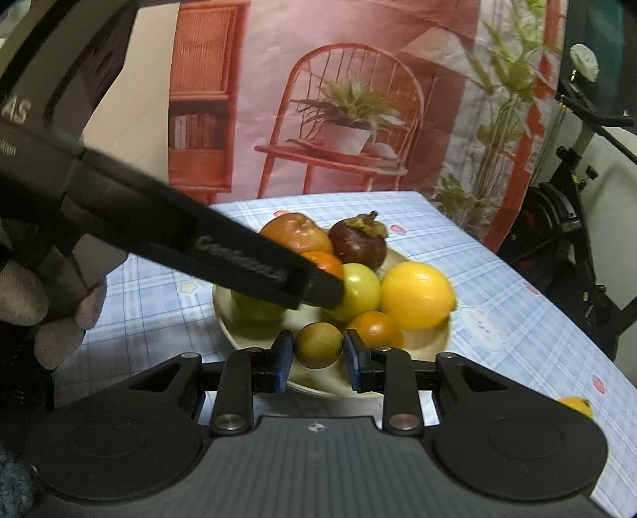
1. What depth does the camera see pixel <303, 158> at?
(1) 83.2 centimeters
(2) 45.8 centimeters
1
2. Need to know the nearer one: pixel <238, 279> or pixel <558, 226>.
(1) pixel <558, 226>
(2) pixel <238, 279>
2
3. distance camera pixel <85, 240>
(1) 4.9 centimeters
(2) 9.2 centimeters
2
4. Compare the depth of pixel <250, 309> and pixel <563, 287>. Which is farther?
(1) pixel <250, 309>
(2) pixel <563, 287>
2
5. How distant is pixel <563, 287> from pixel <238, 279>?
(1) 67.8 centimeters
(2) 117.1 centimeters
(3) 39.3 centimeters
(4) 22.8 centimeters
2
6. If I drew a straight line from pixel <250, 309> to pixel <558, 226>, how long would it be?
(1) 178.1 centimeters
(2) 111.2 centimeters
2
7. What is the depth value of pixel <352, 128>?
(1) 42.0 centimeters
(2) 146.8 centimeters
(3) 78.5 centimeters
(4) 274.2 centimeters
3
